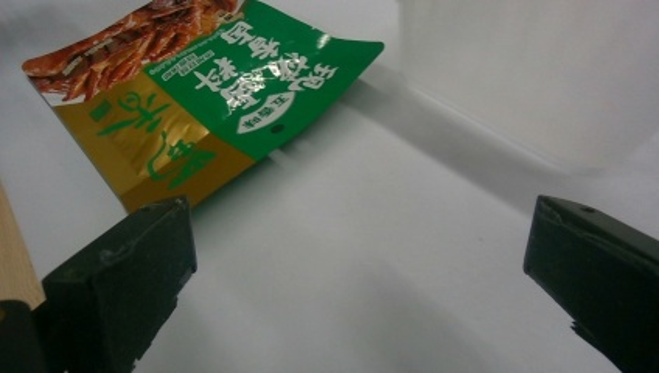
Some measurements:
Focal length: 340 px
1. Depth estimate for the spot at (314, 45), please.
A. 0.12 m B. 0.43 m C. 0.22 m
C. 0.22 m
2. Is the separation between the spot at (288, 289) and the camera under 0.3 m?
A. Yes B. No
A. Yes
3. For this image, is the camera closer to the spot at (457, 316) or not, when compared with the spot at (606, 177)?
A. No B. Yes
B. Yes
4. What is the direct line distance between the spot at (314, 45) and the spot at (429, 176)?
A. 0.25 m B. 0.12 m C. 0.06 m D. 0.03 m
B. 0.12 m
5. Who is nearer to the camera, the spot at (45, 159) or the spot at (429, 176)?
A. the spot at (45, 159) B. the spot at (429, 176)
B. the spot at (429, 176)
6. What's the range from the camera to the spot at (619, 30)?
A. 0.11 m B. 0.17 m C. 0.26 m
A. 0.11 m
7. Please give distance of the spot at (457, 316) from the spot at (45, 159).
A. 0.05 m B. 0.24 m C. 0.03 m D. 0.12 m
B. 0.24 m
